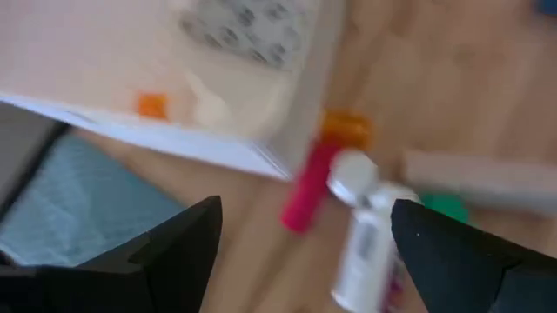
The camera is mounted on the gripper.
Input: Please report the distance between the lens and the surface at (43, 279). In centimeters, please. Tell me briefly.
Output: Maybe 3.5 cm.
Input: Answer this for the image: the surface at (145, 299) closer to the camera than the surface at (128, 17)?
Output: yes
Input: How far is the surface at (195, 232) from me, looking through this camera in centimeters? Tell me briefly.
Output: Maybe 8.0 cm.
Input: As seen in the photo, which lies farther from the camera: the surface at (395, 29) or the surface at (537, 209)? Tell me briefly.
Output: Looks like the surface at (395, 29).
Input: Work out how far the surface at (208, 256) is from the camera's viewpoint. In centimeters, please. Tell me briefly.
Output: 9.1 cm, roughly.
